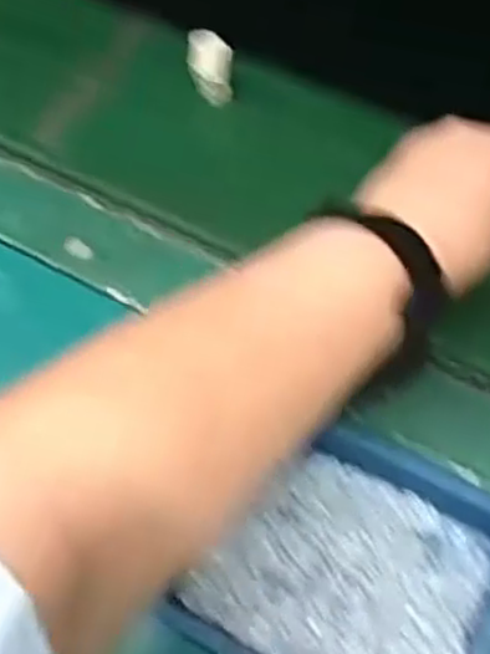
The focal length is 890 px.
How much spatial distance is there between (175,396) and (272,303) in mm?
66

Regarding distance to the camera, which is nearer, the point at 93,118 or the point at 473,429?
the point at 473,429

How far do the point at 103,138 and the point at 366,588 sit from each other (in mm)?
327

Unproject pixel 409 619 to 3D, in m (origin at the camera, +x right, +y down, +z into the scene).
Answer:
(0.076, 0.132, 0.412)

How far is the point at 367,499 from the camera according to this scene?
443 millimetres

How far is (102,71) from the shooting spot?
1.918ft

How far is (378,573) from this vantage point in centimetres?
42.5

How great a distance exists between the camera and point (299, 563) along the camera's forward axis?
429 mm

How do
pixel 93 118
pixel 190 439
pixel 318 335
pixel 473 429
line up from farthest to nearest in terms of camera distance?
1. pixel 93 118
2. pixel 473 429
3. pixel 318 335
4. pixel 190 439

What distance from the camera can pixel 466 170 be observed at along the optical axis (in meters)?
0.44

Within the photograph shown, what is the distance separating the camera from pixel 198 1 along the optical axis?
78.5cm

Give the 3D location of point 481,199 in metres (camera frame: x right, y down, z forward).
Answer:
(0.118, -0.064, 0.435)

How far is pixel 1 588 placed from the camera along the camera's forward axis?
0.23 metres

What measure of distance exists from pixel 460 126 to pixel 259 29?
0.41 meters

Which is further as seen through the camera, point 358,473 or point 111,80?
point 111,80

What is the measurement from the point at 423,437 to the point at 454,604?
0.276ft

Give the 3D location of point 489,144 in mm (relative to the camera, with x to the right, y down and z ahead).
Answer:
(125, -93, 444)

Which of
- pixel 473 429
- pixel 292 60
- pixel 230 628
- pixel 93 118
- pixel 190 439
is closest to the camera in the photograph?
pixel 190 439

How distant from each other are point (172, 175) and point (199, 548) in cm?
34.2

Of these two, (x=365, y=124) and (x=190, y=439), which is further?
(x=365, y=124)

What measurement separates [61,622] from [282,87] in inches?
16.58

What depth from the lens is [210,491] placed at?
11.51 inches

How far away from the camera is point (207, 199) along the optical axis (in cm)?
59.8
